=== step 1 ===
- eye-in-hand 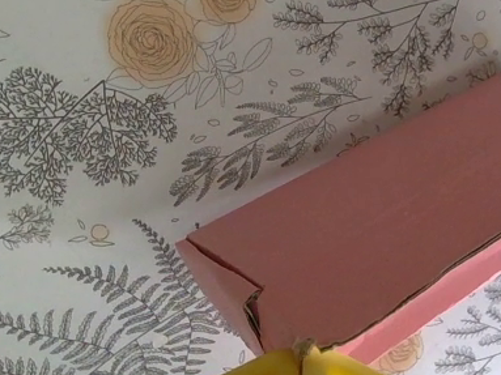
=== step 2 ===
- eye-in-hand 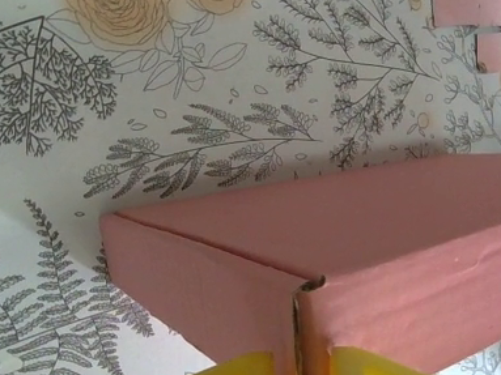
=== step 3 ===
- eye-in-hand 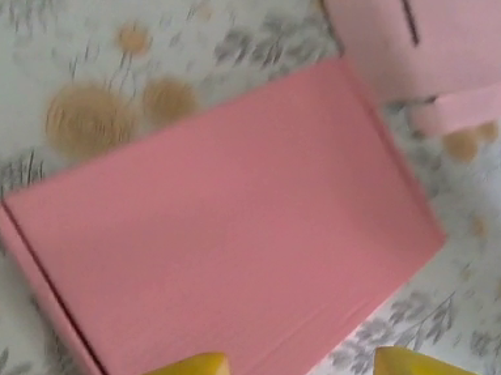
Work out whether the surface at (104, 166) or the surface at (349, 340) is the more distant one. The surface at (349, 340)
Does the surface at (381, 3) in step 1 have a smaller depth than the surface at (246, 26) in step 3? Yes
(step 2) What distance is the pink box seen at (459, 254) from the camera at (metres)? Roughly 0.107 metres
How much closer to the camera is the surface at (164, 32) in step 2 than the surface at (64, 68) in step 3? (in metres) 0.048 metres
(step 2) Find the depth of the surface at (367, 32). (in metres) Roughly 0.256 metres
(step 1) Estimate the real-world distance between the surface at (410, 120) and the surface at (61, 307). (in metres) Roughly 0.186 metres
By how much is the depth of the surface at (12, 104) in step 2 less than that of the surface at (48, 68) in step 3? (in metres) 0.068 metres
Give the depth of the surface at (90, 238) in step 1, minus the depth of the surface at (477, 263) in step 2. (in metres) 0.126 metres
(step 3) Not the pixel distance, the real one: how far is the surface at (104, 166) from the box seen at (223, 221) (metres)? Roughly 0.056 metres
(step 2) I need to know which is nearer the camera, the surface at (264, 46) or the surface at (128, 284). The surface at (128, 284)
